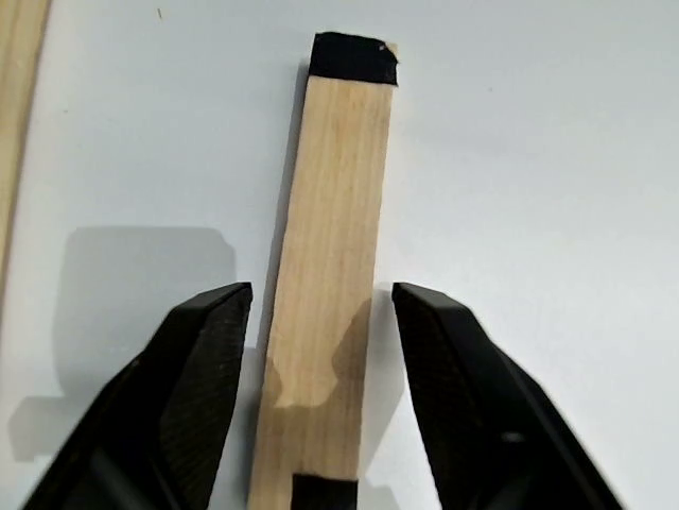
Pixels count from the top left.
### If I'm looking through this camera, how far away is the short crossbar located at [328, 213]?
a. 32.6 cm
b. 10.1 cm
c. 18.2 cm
b.

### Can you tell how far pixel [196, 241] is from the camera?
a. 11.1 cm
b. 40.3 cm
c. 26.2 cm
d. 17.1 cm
a.

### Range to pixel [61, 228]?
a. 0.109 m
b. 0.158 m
a.

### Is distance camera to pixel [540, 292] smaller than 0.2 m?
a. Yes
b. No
a.

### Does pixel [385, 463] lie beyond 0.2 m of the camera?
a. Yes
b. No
b.

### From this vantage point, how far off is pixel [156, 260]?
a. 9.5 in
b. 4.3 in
b.

